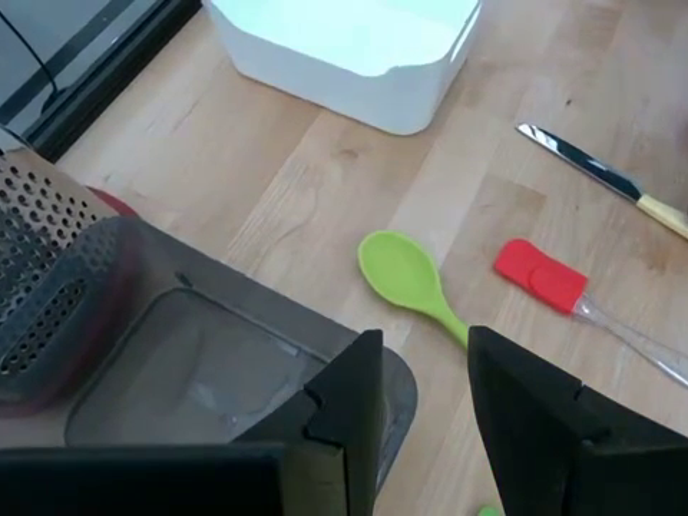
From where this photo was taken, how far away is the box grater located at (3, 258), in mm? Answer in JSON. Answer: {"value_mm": 239}
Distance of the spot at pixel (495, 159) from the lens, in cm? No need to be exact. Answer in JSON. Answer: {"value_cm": 34}
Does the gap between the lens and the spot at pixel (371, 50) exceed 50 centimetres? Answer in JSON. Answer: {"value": false}
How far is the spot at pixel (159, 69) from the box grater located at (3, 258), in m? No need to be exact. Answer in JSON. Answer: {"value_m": 0.23}
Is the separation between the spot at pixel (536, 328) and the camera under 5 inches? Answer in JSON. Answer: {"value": false}
